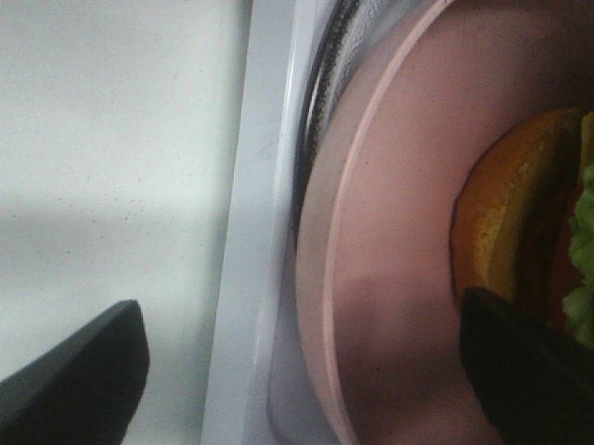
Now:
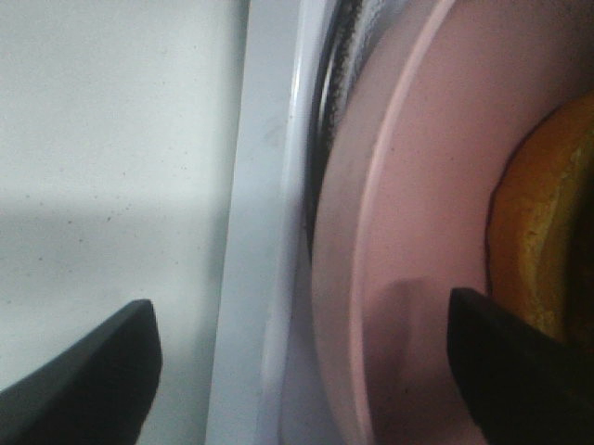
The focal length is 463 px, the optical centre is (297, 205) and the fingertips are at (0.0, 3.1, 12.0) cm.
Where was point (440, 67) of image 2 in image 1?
[408, 92]
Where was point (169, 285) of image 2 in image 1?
[175, 276]
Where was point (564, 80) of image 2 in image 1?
[521, 103]
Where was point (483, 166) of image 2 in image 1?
[446, 176]
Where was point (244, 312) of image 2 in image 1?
[238, 299]
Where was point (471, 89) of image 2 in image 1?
[434, 112]
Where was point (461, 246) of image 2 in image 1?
[427, 245]
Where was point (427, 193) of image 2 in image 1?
[396, 199]
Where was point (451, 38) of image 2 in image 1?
[417, 67]
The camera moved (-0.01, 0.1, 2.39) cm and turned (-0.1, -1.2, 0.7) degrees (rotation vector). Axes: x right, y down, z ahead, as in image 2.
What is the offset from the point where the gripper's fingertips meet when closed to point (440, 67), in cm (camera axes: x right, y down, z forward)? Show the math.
Match in image 1: (408, 92)
Lens distortion: small
Without the rotation = (408, 92) rotated by (0.1, 1.2, -0.7) degrees = (417, 89)
Disparity in x = 417 - 440 = -23 px
Pixels from centre = 417 - 297 = 120 px
Depth = (focal length * move right - pixels from centre * move ahead) / disparity = (463 * (-0.01) - 120 * 2.39) / (-23) = (-4.63 - 286.8) / (-23) = -291.43 / (-23) = 12.7 cm
Right of the camera = (x - centre x) * depth / focal length = (440 - 297) * 12.7 / 463 = 3.9 cm
Down from the camera = (y - centre y) * depth / focal length = (67 - 205) * 12.7 / 463 = -3.8 cm
Offset = (right, down, depth) - fingertips = (3.9, -3.8, 12.7) - (0.0, 3.1, 12.0) = (3.9, -6.9, 0.7) cm
Between the fingers? no
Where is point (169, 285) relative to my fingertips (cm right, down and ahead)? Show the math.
Match in image 1: (175, 276)
Lens distortion: small
Without the rotation = (175, 276) rotated by (0.1, 1.2, -0.7) degrees = (186, 276)
Disparity in x = 186 - 169 = 17 px
Pixels from centre = 186 - 297 = -111 px
Depth = (focal length * move right - pixels from centre * move ahead) / disparity = (463 * (-0.01) - (-111) * 2.39) / 17 = (-4.63 - (-265.29)) / 17 = 260.66 / 17 = 15.3 cm
Right of the camera = (x - centre x) * depth / focal length = (169 - 297) * 15.3 / 463 = -4.2 cm
Down from the camera = (y - centre y) * depth / focal length = (285 - 205) * 15.3 / 463 = 2.6 cm
Offset = (right, down, depth) - fingertips = (-4.2, 2.6, 15.3) - (0.0, 3.1, 12.0) = (-4.2, -0.5, 3.3) cm
Between the fingers? no
